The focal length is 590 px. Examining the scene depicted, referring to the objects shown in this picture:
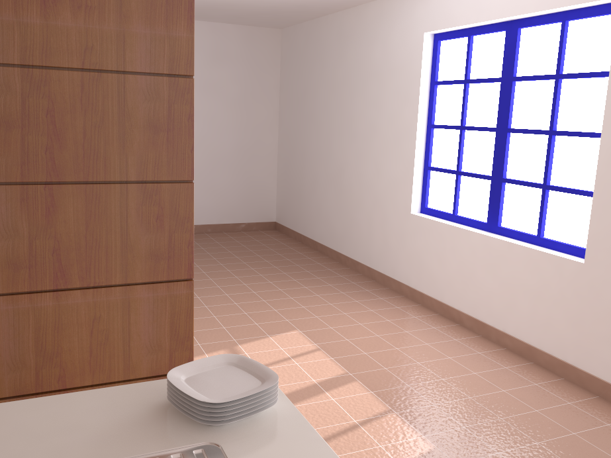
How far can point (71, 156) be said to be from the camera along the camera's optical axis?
211cm

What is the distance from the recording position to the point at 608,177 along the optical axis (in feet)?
10.4

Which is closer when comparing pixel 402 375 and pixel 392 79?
pixel 402 375

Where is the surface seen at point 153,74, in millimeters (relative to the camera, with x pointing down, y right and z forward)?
(-577, -569, 2191)

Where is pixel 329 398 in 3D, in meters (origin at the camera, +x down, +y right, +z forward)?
(0.90, 0.13, 3.12)

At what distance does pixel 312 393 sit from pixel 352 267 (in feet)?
8.87

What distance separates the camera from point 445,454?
264 centimetres

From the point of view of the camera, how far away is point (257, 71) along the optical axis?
717cm

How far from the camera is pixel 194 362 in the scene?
56.6 inches

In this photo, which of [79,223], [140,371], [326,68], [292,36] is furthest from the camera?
[292,36]

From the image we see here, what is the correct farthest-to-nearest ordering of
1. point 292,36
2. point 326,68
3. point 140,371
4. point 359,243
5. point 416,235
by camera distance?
point 292,36, point 326,68, point 359,243, point 416,235, point 140,371

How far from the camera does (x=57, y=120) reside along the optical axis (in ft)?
6.78

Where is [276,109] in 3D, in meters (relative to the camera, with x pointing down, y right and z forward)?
(-1.50, -0.37, 7.36)

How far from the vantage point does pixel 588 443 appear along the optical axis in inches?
109

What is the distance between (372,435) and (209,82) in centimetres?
519

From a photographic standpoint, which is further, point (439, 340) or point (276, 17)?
point (276, 17)

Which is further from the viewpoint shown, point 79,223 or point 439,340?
point 439,340

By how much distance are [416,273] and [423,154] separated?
97 cm

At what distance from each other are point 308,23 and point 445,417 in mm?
4817

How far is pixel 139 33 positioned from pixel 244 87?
5119 mm

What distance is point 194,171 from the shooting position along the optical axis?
23.2 ft

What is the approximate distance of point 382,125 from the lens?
5204mm

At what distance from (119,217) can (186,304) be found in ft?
1.48
